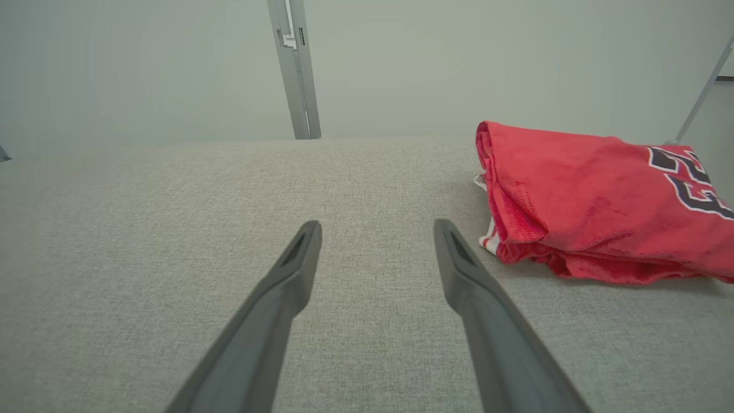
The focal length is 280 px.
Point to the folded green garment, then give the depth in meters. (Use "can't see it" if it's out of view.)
can't see it

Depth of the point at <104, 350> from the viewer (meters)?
~0.182 meters

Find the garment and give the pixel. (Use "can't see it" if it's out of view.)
<590, 200>

